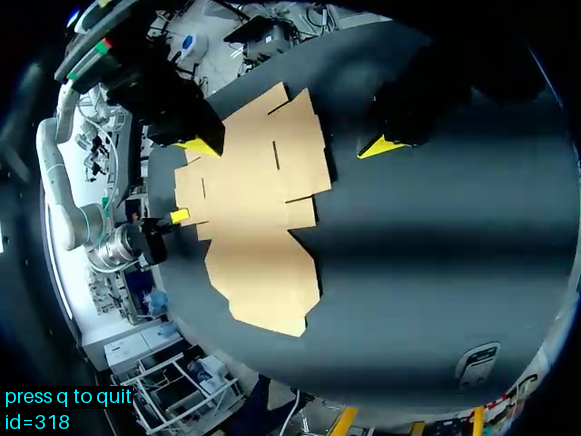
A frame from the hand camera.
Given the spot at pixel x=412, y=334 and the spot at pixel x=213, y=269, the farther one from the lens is the spot at pixel x=213, y=269.
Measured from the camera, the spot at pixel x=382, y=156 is 18.7 centimetres away.
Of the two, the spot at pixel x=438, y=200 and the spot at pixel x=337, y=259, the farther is the spot at pixel x=337, y=259.
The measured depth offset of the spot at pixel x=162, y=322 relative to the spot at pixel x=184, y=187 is 281.0 centimetres.
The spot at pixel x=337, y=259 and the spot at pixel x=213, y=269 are 28.1 centimetres apart.
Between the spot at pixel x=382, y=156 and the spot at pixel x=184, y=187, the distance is 42.2 centimetres.
